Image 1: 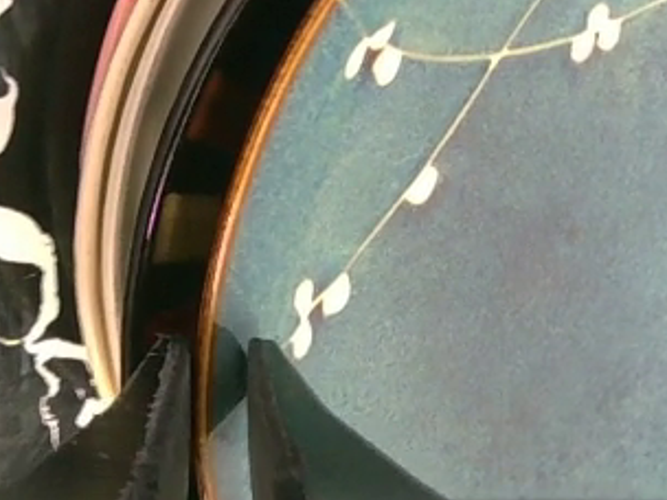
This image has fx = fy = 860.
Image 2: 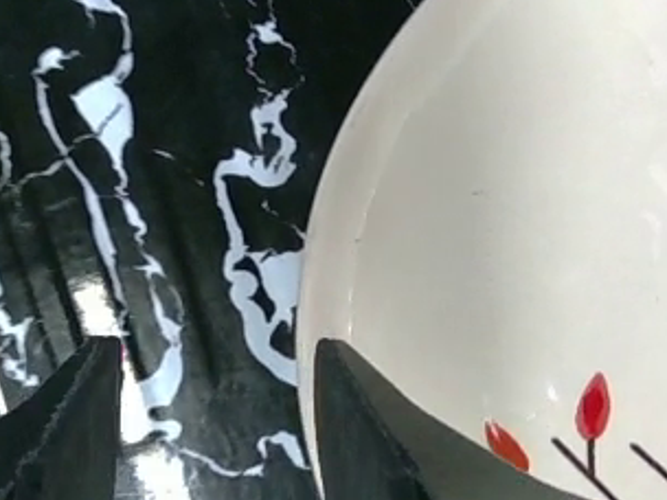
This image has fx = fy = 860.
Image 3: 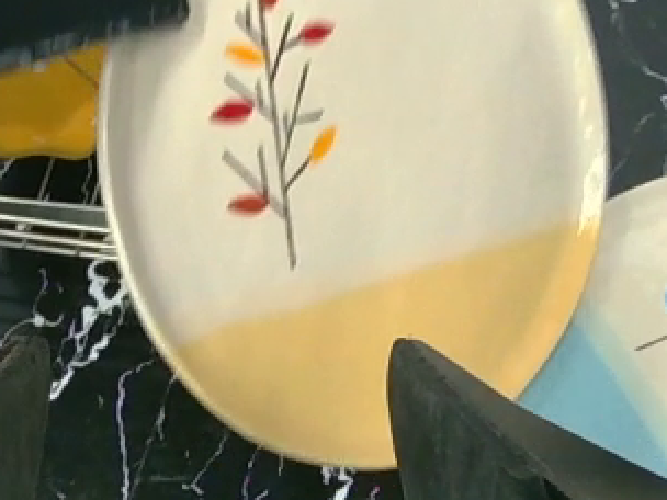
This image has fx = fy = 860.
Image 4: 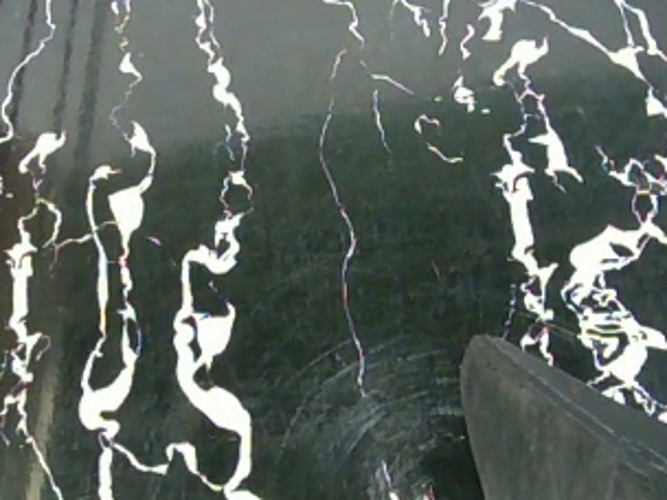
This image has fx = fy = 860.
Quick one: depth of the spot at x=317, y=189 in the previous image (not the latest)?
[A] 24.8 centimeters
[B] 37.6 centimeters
[A]
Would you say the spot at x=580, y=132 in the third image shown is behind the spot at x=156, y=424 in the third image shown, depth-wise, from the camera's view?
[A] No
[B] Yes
[A]
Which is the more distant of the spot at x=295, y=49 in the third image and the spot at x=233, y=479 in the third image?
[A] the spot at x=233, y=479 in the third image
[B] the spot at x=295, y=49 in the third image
[A]
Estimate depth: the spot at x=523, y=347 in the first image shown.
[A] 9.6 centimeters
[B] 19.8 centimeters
[B]
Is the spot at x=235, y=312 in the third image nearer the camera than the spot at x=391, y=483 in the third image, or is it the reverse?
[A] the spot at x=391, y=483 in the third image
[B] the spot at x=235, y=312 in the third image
[B]
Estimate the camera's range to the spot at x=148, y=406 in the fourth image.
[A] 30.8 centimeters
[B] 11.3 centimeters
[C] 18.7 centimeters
[A]
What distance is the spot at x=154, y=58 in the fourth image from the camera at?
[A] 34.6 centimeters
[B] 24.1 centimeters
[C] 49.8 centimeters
[A]
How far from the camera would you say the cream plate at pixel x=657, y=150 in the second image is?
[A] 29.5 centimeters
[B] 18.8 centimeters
[B]
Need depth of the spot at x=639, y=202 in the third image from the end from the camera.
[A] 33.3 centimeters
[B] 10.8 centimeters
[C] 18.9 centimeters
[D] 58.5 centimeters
[C]
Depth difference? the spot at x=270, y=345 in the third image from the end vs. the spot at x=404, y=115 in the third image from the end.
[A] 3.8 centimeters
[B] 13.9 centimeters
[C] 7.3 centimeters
[A]
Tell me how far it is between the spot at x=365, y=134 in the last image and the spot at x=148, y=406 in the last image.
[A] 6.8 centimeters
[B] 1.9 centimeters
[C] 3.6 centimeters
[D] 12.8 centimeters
[D]
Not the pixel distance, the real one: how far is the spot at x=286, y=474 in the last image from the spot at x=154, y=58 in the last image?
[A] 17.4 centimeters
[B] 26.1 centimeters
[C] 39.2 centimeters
[A]
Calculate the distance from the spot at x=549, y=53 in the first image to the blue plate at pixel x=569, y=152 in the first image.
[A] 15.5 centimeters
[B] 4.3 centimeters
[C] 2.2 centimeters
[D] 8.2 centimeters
[C]
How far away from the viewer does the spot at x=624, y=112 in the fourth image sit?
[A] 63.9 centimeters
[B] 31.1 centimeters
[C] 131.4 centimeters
[B]
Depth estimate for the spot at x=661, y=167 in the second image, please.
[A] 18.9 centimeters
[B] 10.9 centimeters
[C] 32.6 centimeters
[A]
